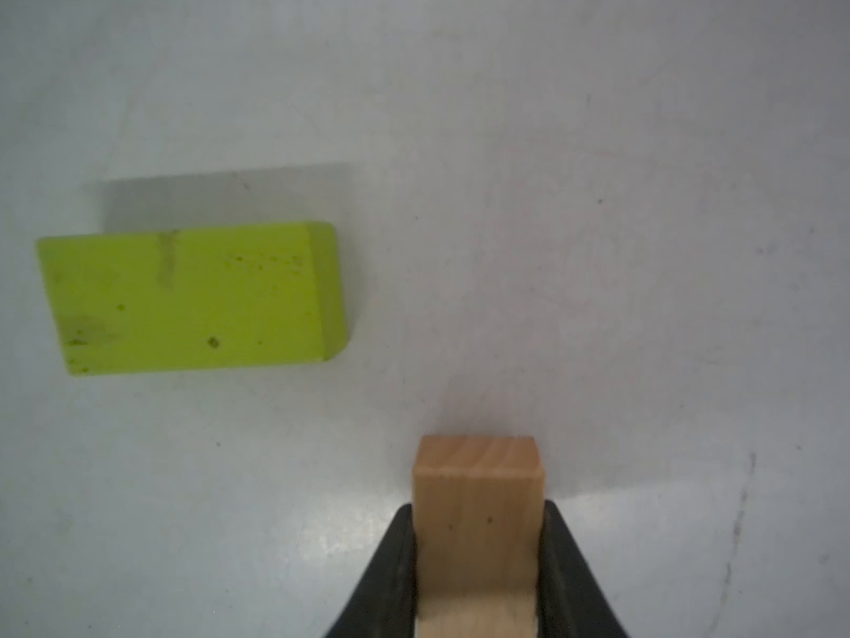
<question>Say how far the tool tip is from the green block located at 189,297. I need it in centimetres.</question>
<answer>Close to 8.5 cm.</answer>
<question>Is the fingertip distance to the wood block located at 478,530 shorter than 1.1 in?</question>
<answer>Yes.</answer>
